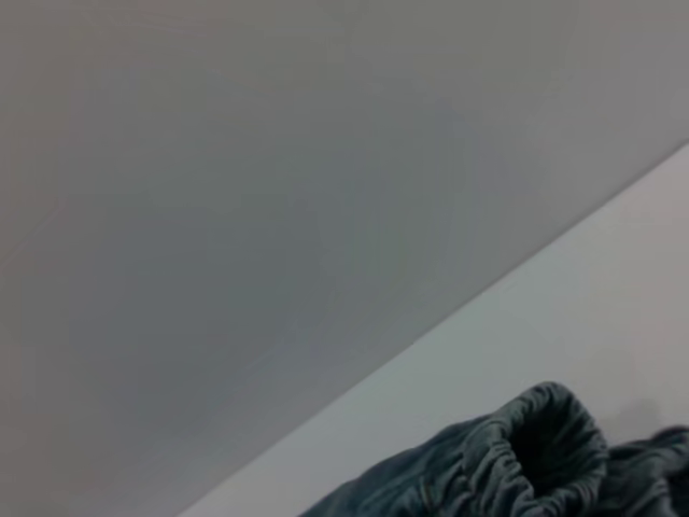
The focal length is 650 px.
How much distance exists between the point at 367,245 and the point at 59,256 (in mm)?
171

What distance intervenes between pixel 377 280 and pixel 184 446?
0.213m

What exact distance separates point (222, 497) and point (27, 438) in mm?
148

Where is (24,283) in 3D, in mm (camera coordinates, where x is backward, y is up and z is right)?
(-376, -14, -186)

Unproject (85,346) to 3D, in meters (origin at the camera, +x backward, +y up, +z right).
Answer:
(-0.418, -0.055, -0.168)

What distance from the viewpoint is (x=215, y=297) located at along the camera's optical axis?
39.2cm

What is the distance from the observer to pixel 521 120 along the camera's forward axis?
324mm

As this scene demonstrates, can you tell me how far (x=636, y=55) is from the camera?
308mm

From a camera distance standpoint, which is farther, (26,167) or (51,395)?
(51,395)

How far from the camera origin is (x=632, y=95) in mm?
322

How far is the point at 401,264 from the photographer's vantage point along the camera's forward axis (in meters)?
0.383

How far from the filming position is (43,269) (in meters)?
0.369

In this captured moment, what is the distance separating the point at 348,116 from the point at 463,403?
168mm

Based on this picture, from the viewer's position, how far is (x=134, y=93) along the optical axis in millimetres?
300

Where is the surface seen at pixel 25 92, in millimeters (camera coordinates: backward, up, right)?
(-299, 76, -147)

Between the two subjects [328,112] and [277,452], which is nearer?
[328,112]

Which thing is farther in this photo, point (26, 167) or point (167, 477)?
point (167, 477)

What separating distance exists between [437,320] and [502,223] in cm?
8.2

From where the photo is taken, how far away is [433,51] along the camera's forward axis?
29.3cm

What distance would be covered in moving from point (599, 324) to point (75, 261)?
281mm

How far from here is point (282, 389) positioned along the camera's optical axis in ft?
1.484
